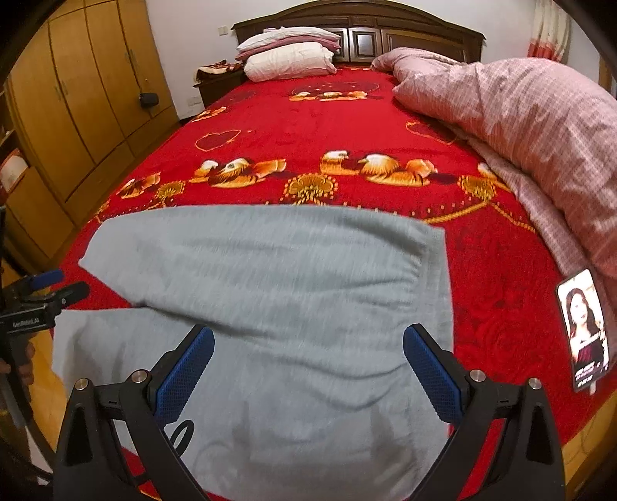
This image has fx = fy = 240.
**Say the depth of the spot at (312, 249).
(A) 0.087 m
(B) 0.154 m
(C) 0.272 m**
C

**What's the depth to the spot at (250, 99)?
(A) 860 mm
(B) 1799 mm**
A

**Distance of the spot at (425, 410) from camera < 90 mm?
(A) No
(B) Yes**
A

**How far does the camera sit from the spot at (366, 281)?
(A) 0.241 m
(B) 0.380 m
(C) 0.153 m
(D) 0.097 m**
A

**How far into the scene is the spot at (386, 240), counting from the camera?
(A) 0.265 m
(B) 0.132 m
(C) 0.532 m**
A

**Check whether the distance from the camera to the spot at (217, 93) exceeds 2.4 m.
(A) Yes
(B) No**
B

